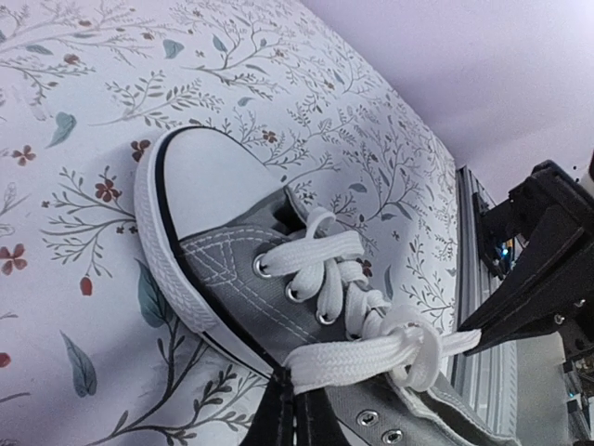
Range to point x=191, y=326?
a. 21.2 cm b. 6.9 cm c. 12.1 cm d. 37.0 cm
c
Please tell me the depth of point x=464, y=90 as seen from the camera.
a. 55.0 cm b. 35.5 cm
a
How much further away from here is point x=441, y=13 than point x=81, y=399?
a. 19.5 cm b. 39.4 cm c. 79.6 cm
b
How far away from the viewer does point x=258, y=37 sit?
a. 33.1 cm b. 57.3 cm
a
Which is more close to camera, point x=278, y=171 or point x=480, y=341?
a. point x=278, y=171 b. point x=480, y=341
b
